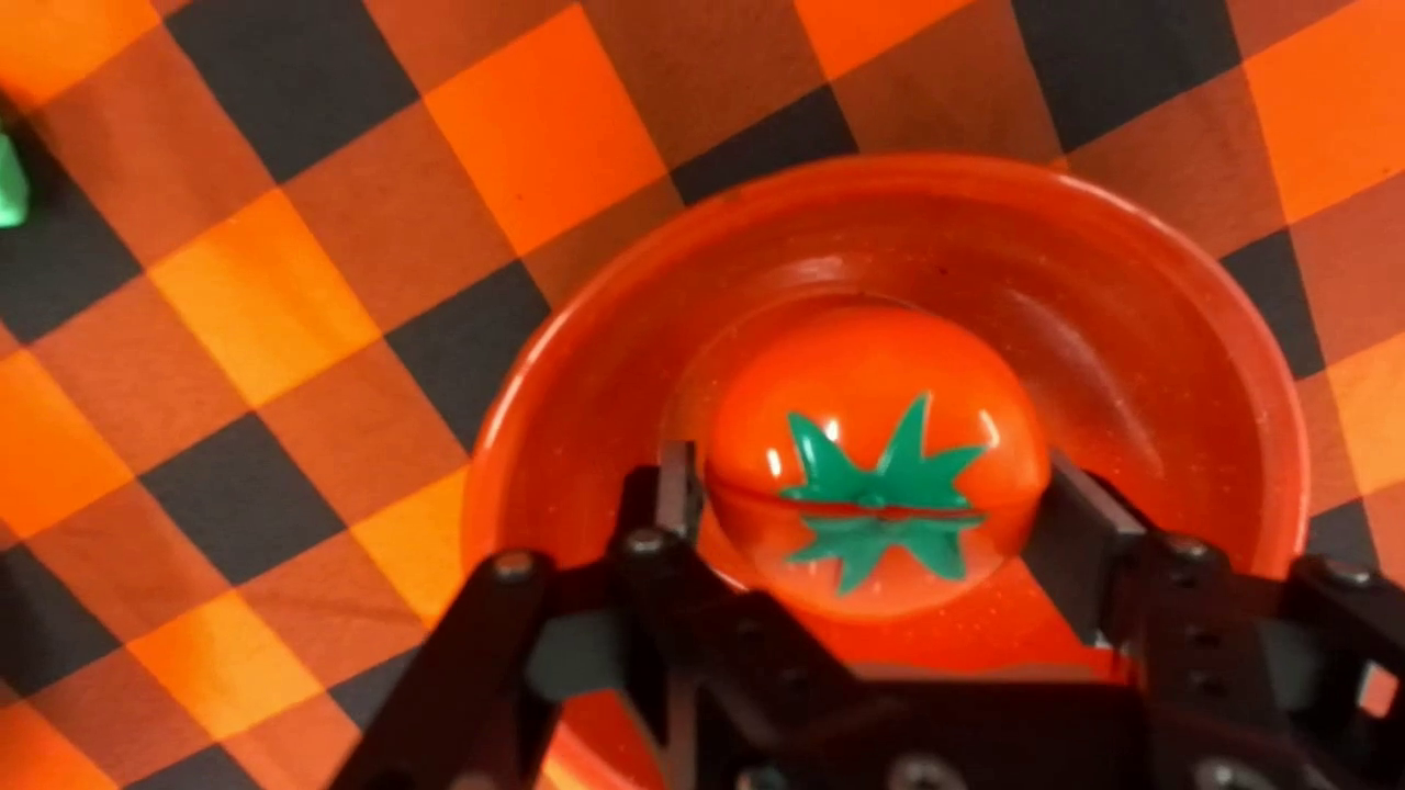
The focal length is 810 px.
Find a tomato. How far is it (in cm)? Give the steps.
Pixel: (877, 358)
Endpoints: (747, 566), (998, 354)
Apparent span = √((998 − 747)² + (566 − 354)²) = 329 px
True span ≈ 6.0 cm
Distance = focal length × true span / apparent span = 810 × 6.0 / 329 = 14.8 cm
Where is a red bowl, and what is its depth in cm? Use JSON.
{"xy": [932, 215], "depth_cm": 14.2}
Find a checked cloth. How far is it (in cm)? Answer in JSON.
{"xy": [258, 307], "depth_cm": 19.5}
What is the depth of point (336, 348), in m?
0.199
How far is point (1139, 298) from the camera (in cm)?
14.5
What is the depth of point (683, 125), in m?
0.177
